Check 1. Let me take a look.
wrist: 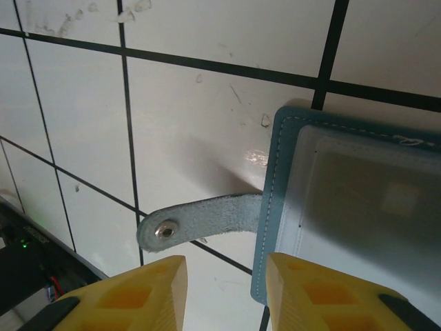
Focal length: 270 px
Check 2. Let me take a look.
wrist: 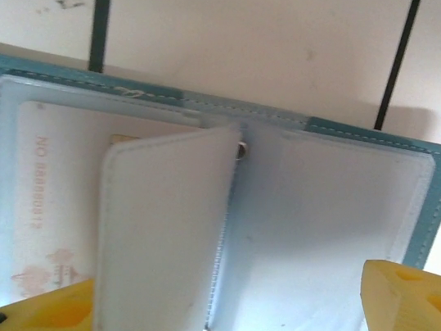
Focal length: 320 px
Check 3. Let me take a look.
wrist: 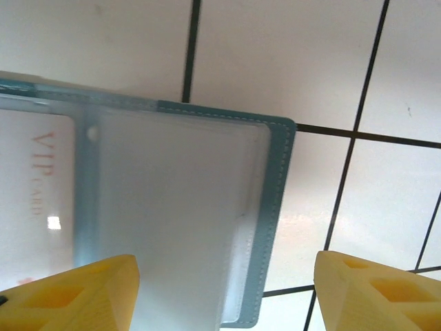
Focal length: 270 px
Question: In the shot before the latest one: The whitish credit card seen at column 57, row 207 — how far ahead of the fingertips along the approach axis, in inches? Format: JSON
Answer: {"result_in": 0.3}

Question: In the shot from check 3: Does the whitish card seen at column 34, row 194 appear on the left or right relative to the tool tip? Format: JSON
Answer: {"result": "left"}

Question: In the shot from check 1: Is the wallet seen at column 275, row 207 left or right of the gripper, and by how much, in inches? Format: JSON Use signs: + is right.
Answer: {"right_in": 0.8}

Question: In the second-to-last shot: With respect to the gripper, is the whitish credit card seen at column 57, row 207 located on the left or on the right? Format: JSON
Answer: {"result": "left"}

